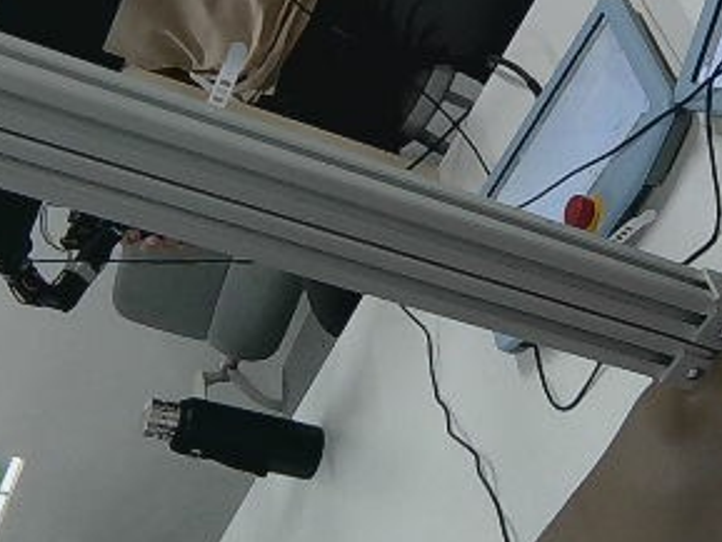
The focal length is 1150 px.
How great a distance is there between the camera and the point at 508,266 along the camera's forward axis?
1.928 ft

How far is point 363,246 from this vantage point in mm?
571

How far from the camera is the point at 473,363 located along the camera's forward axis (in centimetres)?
119.1

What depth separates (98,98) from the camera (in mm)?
512

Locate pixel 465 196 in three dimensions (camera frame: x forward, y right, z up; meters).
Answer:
(0.580, 0.053, 0.038)

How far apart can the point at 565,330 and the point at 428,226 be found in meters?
0.107

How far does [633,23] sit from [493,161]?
0.996 ft

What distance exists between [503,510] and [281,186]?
58.7cm

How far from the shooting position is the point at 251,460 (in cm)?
150.0

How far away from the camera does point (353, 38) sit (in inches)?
63.92

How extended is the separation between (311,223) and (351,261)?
30 mm

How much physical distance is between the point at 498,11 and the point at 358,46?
308 mm

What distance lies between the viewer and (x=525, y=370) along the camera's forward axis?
107.8 centimetres

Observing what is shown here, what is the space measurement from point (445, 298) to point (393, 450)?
743 mm

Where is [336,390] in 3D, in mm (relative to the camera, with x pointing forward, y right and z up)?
(1543, -31, -157)

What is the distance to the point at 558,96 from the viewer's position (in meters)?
1.096

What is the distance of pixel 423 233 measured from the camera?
0.571 metres

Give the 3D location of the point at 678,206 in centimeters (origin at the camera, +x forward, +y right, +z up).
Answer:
(90.7, 25.4, 5.2)
